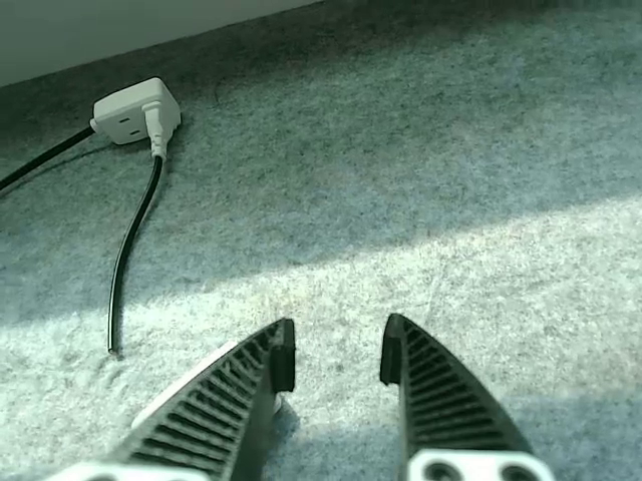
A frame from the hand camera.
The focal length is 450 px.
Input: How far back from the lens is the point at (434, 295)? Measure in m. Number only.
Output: 0.19
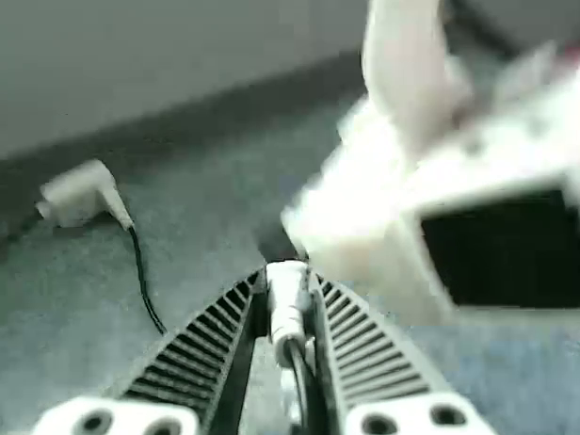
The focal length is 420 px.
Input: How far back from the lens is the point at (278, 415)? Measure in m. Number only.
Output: 0.21
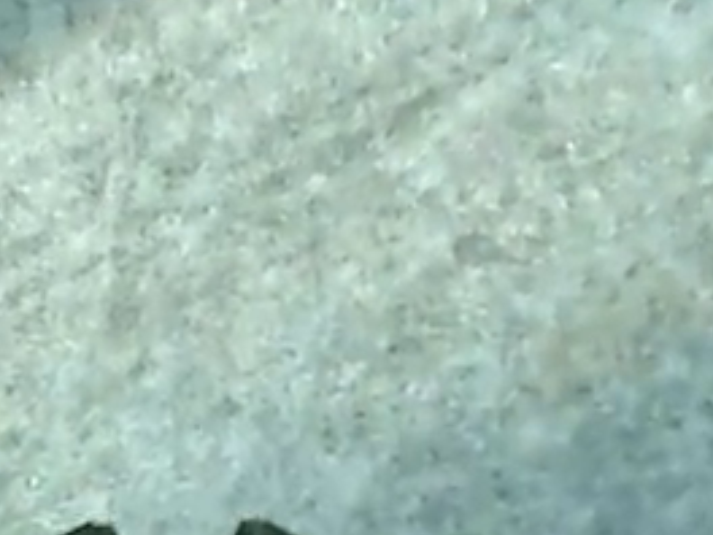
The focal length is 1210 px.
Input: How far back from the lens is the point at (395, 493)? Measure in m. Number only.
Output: 0.15
